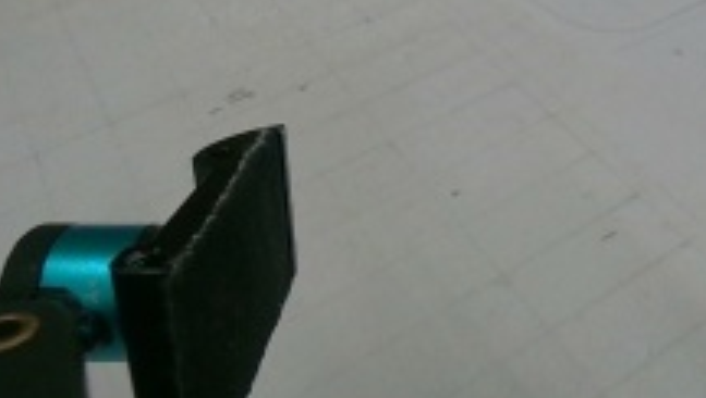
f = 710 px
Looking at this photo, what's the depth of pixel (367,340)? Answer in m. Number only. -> 0.178
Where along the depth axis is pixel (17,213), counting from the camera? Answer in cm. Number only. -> 22.1
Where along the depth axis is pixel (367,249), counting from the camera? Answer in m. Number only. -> 0.195
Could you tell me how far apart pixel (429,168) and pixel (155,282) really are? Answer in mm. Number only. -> 147
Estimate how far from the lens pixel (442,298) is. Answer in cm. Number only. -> 18.2
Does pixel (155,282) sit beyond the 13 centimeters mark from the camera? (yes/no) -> No.
